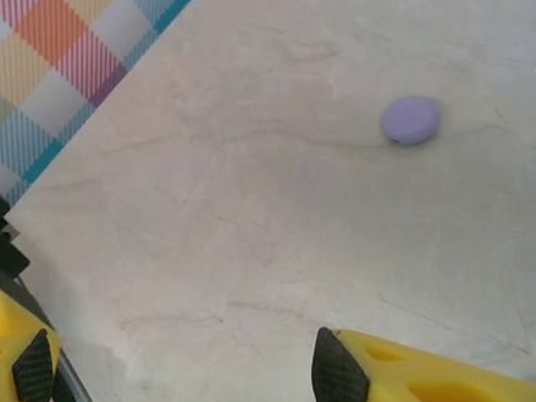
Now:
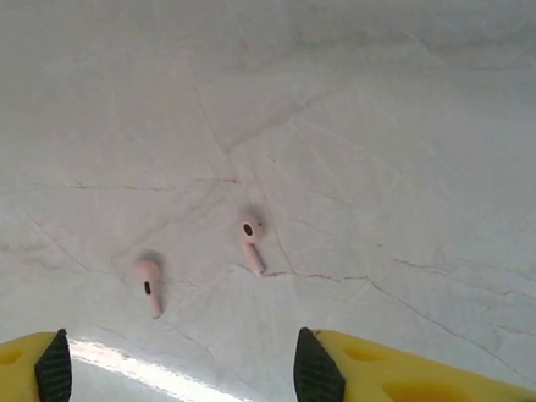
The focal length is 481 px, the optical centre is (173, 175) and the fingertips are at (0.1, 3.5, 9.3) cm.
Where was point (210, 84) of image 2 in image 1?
[526, 273]
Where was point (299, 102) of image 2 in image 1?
out of view
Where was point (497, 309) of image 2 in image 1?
out of view
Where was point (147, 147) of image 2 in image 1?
[451, 294]
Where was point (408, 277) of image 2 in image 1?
out of view
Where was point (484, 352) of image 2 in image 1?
out of view
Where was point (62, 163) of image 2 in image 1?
[373, 277]
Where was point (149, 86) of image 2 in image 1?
[470, 253]
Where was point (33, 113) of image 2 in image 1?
[362, 235]
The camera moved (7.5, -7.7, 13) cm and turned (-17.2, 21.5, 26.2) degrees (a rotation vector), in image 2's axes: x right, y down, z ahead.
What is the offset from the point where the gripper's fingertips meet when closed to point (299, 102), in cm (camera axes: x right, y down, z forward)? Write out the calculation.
Same point in image 1: out of view, so can't triangulate
Depth ≈ 25.4 cm
Right of the camera = (x − centre x) × depth / focal length = (299 − 173) × 25.4 / 481 = 6.7 cm
Down from the camera = (y − centre y) × depth / focal length = (102 − 175) × 25.4 / 481 = -3.9 cm
From the fingertips = (right, down, depth) − fingertips = (6.7, -3.9, 25.4) − (0.1, 3.5, 9.3) = (6.6, -7.4, 16.1) cm
Between the fingers? no
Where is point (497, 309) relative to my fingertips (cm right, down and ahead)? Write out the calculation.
Same point in image 1: out of view, so can't triangulate
Depth ≈ 21.8 cm
Right of the camera ≈ 14.9 cm
Down from the camera ≈ 6.2 cm
From the fingertips = (right, down, depth) − fingertips = (14.9, 6.2, 21.8) − (0.1, 3.5, 9.3) = (14.8, 2.7, 12.5) cm
Between the fingers? no
